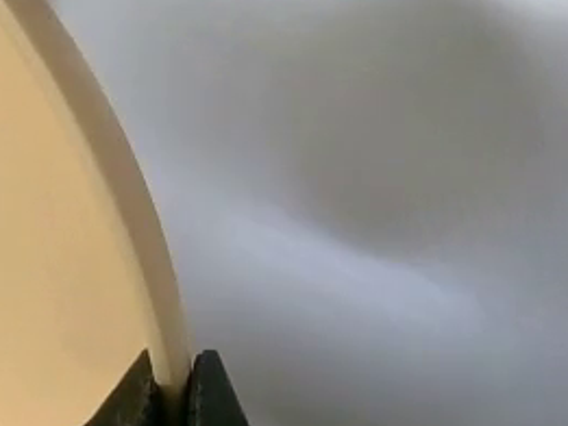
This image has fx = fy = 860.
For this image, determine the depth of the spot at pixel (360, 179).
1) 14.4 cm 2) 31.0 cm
2) 31.0 cm
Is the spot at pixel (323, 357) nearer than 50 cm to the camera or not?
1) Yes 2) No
1) Yes
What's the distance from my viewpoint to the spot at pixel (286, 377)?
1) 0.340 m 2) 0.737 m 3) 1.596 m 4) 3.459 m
1) 0.340 m
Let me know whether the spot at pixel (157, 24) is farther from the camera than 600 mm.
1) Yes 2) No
2) No
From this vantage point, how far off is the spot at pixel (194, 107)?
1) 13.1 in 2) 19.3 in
1) 13.1 in
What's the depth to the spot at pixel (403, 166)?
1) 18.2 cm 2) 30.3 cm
2) 30.3 cm
